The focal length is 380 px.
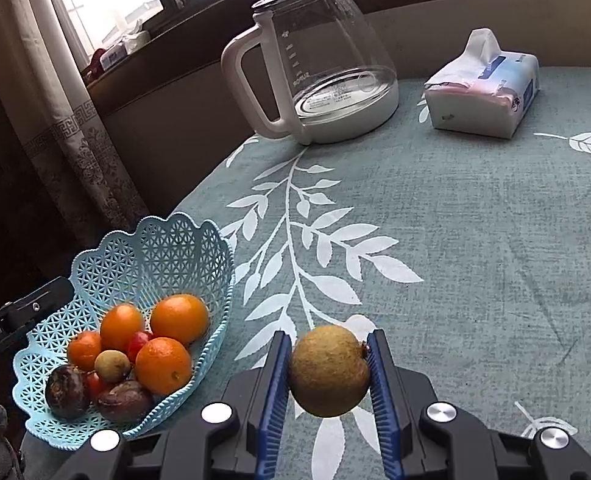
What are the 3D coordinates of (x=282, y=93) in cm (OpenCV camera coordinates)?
(-1.7, -16.9, 41.1)

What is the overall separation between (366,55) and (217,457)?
42.0cm

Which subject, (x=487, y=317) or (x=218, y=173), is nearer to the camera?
(x=487, y=317)

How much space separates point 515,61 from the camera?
32.1 centimetres

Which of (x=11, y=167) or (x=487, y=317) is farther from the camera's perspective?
(x=11, y=167)

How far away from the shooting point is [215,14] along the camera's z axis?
61.7 centimetres

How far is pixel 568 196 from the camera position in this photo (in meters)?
0.222

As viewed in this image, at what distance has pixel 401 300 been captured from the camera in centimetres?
23.0

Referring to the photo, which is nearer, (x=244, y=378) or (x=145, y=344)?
(x=244, y=378)

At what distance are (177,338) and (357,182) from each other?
0.675ft

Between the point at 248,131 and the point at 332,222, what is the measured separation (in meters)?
0.530

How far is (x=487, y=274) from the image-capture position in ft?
0.708

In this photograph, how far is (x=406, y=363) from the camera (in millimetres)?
197

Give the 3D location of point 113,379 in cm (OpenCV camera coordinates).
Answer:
(-13.4, 9.9, 23.6)

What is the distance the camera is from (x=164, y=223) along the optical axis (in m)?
0.325

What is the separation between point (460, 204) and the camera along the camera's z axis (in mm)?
265

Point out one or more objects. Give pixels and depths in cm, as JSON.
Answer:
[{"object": "basket", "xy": [137, 264], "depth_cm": 33.4}, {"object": "brown fruit", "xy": [329, 370], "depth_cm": 10.3}, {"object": "table", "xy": [544, 270], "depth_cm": 19.5}]

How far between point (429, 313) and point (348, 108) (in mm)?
284
